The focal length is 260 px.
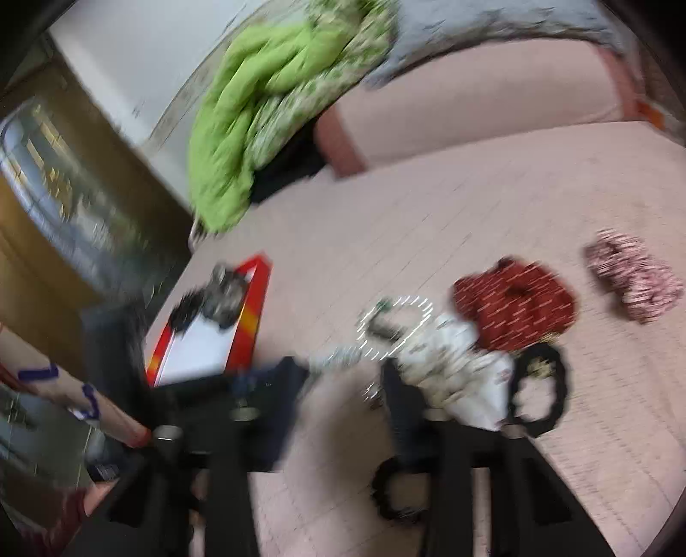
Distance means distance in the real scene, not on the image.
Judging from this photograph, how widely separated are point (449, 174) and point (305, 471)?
1.338 ft

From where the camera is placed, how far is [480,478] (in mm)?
111

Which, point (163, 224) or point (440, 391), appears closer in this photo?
point (440, 391)

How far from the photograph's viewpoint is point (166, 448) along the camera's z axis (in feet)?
0.19

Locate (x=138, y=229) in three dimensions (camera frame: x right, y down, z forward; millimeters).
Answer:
(-885, -295, 893)

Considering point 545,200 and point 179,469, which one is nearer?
point 179,469

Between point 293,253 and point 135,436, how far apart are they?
354 millimetres

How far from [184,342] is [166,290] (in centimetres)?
78.2

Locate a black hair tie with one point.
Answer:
(540, 385)

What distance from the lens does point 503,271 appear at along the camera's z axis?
15.2 centimetres

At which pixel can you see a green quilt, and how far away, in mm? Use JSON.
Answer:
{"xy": [265, 99], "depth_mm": 543}

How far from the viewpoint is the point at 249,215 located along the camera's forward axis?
2.194 ft

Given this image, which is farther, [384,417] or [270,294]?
[270,294]

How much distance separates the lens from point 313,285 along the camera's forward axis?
32.8 cm

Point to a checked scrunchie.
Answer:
[634, 273]

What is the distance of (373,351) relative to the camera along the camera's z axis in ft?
0.73

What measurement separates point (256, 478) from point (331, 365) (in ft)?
0.43

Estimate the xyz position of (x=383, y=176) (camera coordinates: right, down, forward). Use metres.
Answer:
(0.083, -0.219, 0.444)

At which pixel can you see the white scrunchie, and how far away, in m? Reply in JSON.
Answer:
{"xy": [455, 372], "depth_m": 0.154}

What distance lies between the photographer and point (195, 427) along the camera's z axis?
68 millimetres

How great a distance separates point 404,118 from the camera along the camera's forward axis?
16.45 inches
